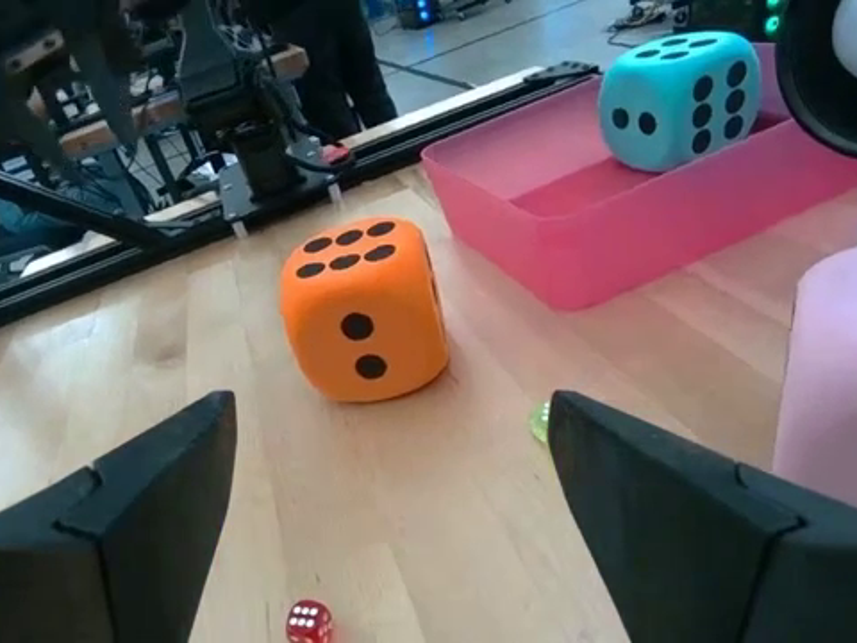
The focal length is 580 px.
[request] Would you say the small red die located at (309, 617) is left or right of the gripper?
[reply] left
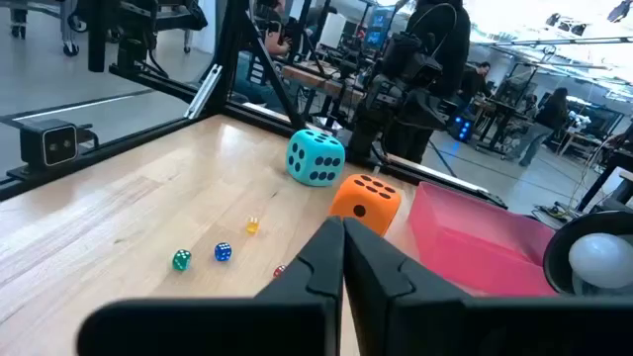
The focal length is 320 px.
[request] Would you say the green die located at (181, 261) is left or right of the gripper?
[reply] left
